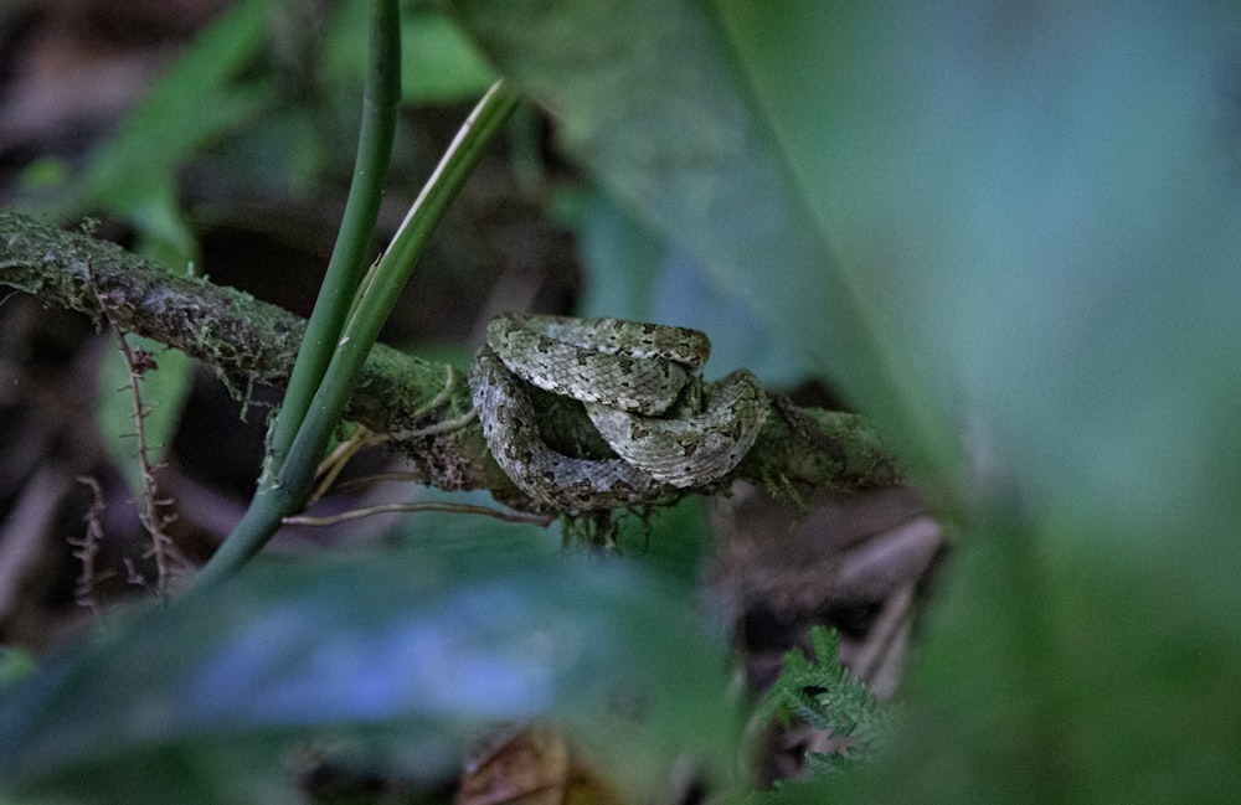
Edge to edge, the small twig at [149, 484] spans 0.4 cm.
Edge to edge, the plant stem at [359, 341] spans 1.0 cm.
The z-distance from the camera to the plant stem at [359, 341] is 44.1 cm.
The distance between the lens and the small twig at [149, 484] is 48.9 cm.
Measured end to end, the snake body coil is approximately 10.3 cm.
